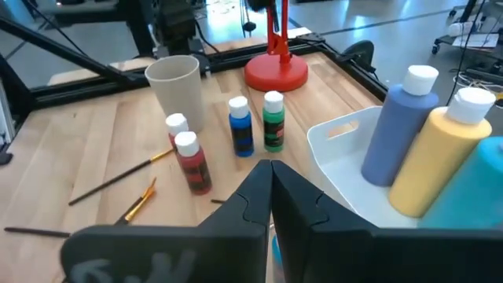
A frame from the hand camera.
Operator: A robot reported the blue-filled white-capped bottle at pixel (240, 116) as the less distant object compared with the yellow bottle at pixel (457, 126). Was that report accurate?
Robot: no
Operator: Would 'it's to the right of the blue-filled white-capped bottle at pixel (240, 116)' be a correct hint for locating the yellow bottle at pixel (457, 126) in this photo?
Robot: yes
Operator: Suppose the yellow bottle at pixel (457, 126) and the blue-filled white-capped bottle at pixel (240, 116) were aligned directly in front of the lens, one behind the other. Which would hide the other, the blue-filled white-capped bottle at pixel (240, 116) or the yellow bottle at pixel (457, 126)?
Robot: the yellow bottle
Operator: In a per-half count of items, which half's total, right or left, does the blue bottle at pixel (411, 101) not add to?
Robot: left
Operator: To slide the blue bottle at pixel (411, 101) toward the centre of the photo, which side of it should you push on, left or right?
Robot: right
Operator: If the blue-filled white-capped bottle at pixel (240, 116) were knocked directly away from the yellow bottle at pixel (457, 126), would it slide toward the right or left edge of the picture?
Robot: left
